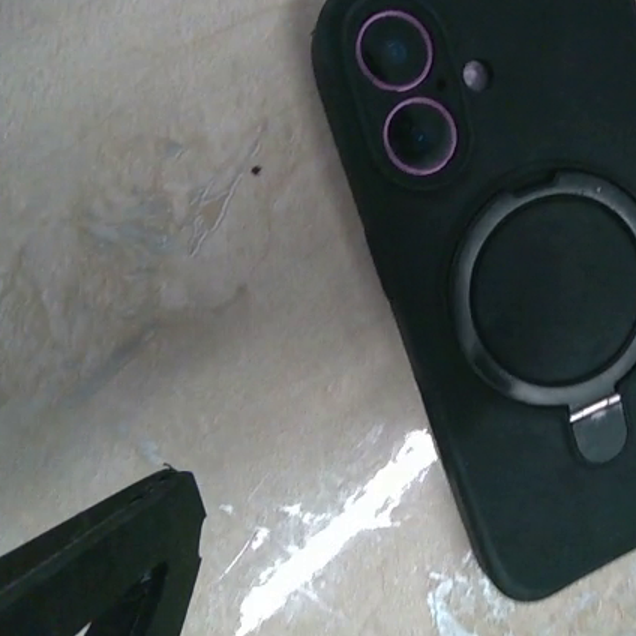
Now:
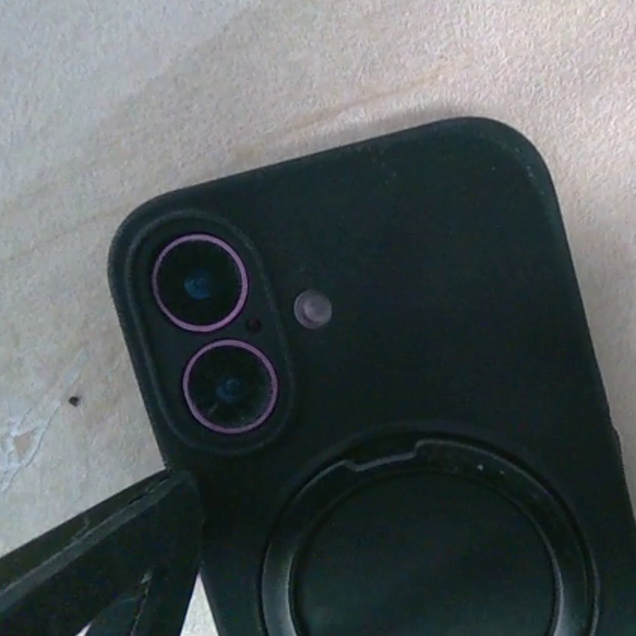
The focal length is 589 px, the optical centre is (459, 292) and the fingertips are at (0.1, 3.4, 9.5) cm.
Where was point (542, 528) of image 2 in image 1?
out of view
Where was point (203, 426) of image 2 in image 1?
[399, 169]
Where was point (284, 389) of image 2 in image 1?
[464, 136]
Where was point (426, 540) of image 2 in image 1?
[562, 249]
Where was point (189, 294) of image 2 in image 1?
[387, 60]
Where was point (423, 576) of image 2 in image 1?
[560, 277]
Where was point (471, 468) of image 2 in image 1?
[591, 193]
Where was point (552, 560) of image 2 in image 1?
out of view
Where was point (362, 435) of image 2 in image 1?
[518, 171]
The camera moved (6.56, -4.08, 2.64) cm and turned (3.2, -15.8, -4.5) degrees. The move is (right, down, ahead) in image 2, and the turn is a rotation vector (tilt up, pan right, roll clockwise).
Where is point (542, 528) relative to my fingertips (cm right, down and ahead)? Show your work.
Same point in image 1: out of view, so can't triangulate
Estimated depth ≈ 9.8 cm
Right of the camera = (x - centre x) * depth / focal length = (542 - 459) * 9.8 / 589 = 1.4 cm
Down from the camera = (y - centre y) * depth / focal length = (528 - 292) * 9.8 / 589 = 3.9 cm
From the fingertips = (right, down, depth) - fingertips = (1.4, 3.9, 9.8) - (0.1, 3.4, 9.5) = (1.3, 0.5, 0.3) cm
Between the fingers? yes
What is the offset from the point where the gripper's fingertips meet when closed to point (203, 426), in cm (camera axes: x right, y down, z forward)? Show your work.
Same point in image 1: (399, 169)
Lens distortion: small
With the camera's turn undone = (399, 169) rotated by (-3.2, 15.8, 4.5) degrees = (571, 204)
Disparity in x = 571 - 203 = 368 px
Pixels from centre = 571 - 459 = 112 px
Depth = (focal length * move right - pixels from centre * move ahead) / disparity = (589 * 6.56 - 112 * 2.64) / 368 = (3863.84 - 295.68) / 368 = 3568.16 / 368 = 9.7 cm
Right of the camera = (x - centre x) * depth / focal length = (203 - 459) * 9.7 / 589 = -4.2 cm
Down from the camera = (y - centre y) * depth / focal length = (426 - 292) * 9.7 / 589 = 2.2 cm
From the fingertips = (right, down, depth) - fingertips = (-4.2, 2.2, 9.7) - (0.1, 3.4, 9.5) = (-4.3, -1.2, 0.2) cm
Between the fingers? maybe
